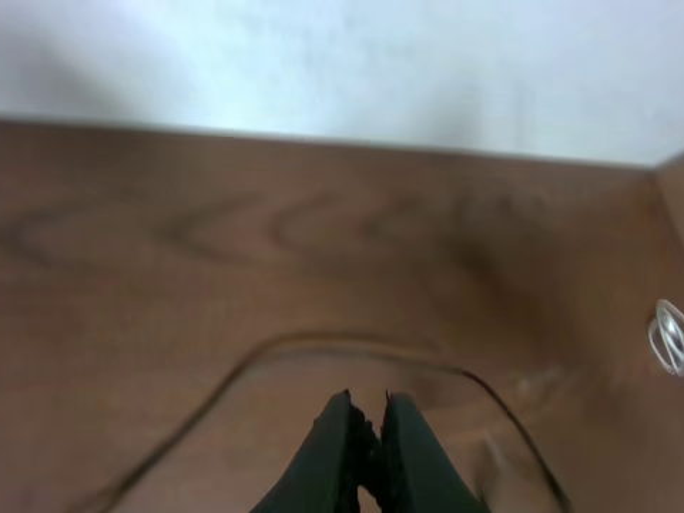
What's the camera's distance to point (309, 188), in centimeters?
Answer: ~48.5 cm.
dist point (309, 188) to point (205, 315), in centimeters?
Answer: ~17.1 cm.
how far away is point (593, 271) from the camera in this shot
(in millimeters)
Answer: ~663 mm.
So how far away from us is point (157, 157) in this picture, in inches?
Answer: ~16.6 in.
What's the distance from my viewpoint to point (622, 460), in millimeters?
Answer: ~550 mm.
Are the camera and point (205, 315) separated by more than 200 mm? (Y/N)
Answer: Y.
